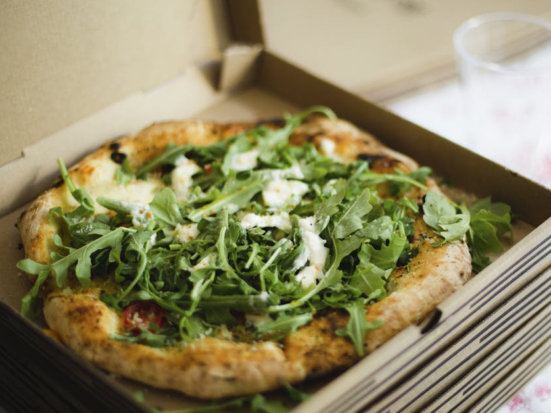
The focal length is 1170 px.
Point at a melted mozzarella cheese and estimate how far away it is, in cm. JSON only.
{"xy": [310, 254], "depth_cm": 73.6}
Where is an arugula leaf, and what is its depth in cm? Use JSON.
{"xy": [74, 259], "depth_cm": 73.0}
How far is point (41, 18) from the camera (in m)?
0.83
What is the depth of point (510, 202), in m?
0.80
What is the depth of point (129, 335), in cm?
69.9
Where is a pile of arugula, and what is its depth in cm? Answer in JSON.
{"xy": [256, 254], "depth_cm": 72.9}
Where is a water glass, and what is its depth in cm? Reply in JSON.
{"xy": [509, 85], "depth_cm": 100.4}
